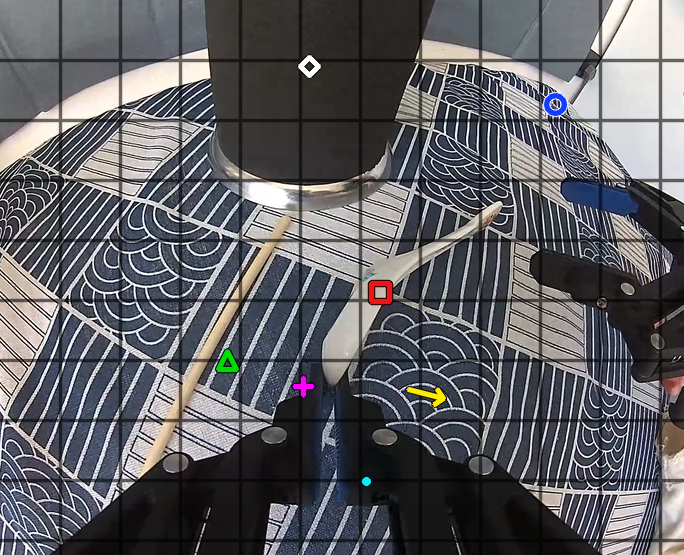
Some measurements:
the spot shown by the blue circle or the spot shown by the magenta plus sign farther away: the spot shown by the blue circle
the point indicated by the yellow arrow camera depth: 13 cm
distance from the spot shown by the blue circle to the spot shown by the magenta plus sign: 53 cm
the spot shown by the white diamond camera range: 10 cm
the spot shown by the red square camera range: 14 cm
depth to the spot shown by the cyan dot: 6 cm
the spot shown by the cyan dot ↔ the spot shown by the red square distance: 9 cm
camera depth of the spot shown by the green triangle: 12 cm
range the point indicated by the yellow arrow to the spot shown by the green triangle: 10 cm
